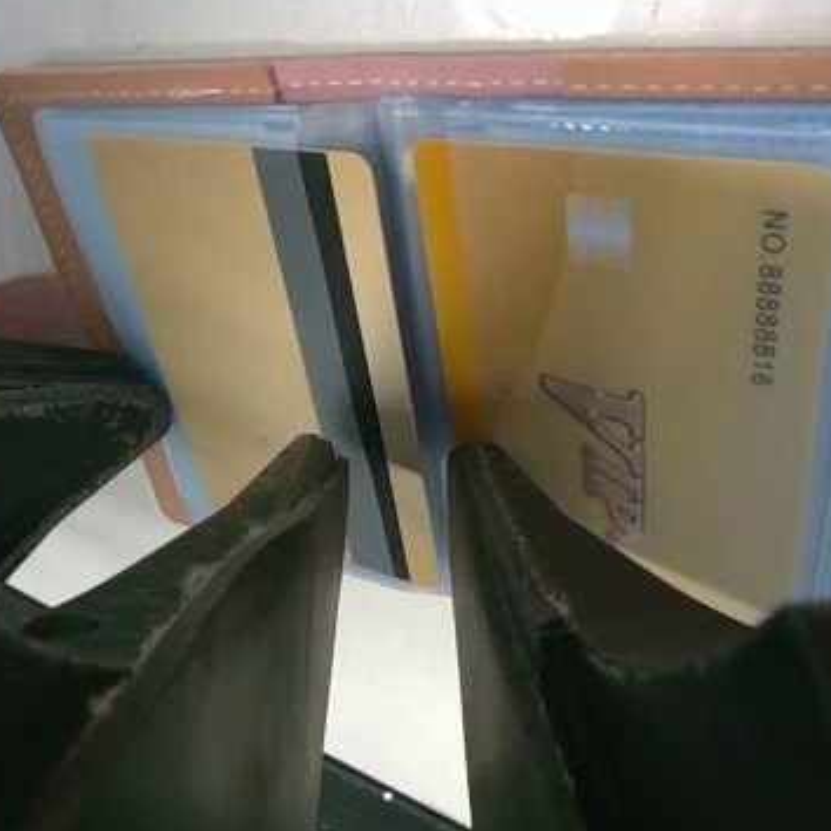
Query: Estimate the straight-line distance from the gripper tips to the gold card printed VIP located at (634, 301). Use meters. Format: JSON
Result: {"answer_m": 0.049}
